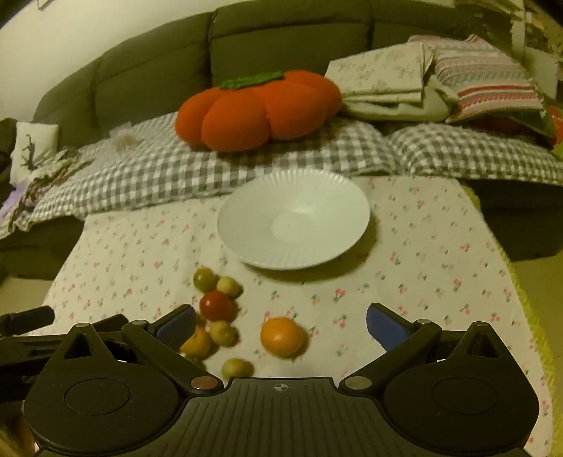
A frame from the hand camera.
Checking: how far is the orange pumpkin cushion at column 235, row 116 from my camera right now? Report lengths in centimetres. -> 41.2 centimetres
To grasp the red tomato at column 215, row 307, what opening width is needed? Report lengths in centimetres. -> 4.0 centimetres
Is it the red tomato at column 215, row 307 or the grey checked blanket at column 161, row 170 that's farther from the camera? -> the grey checked blanket
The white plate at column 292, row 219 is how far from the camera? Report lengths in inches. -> 15.6 inches
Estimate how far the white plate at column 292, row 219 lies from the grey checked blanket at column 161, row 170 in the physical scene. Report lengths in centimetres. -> 30.1 centimetres
